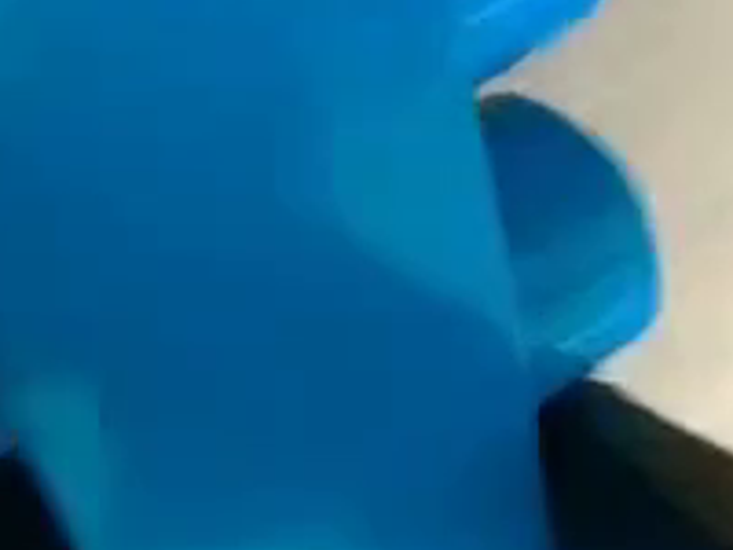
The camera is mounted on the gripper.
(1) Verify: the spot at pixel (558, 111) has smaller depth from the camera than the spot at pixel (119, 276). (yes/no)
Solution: no
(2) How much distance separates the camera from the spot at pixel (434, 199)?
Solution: approx. 77 mm
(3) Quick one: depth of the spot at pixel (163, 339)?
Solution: approx. 69 mm
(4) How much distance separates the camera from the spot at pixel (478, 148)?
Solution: approx. 78 mm
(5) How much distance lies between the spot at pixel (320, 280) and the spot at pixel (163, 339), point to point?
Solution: approx. 11 mm
